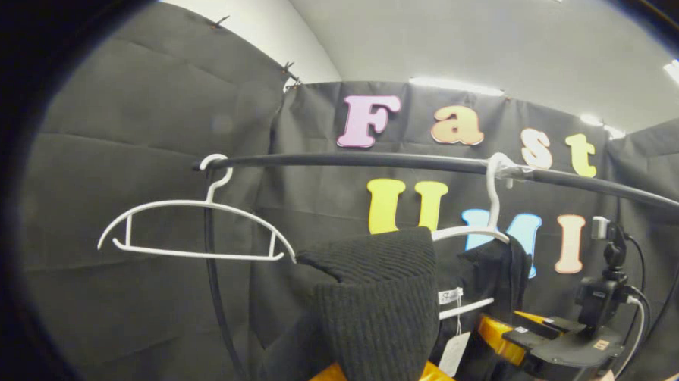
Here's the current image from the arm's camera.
From the look of it, the black rail located at (423, 165) is 280 mm from the camera.
As the crow flies, the spot at (517, 185) to the black rail located at (423, 165) is 853 mm.
The Euclidean distance from the spot at (546, 285) to the spot at (400, 72) measures 3105 mm.
